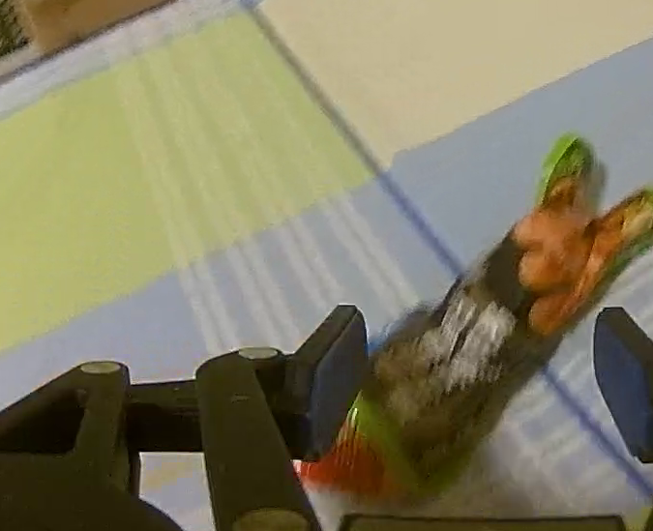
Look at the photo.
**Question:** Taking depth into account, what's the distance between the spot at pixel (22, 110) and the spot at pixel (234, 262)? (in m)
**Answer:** 0.170 metres

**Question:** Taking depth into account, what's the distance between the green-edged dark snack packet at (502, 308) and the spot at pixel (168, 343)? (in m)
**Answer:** 0.107 metres

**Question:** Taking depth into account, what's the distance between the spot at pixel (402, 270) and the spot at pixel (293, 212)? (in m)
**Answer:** 0.049 metres

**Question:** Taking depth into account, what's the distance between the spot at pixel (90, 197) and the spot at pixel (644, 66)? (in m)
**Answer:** 0.226 metres

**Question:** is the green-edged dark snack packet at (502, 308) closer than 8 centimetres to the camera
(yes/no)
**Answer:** No

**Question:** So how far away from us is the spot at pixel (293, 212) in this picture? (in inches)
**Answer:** 9.9 inches

